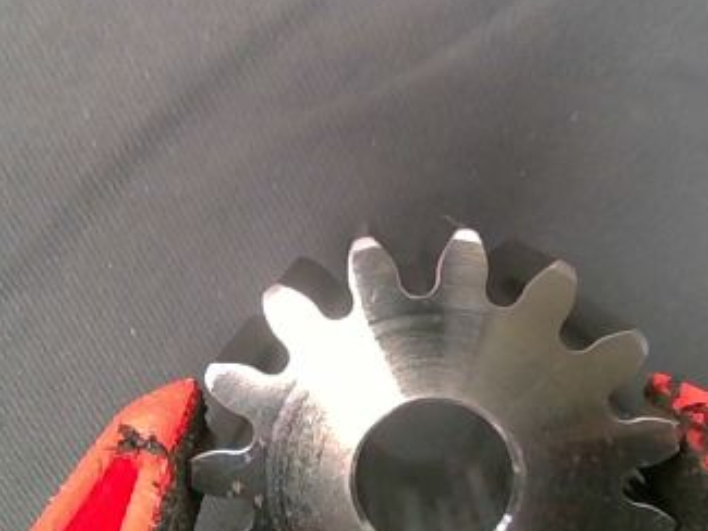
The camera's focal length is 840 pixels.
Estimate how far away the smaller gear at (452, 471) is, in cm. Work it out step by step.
True span ~ 3.8 cm
Edge pixels: (238, 445), (625, 492)
Apparent span = sqrt((625 - 238)**2 + (492 - 445)**2) = 390 px
Depth = focal length * true span / apparent span = 840 * 3.8 / 390 = 8.2 cm
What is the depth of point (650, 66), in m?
0.133
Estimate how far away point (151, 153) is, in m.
0.131
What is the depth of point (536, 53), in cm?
13.1
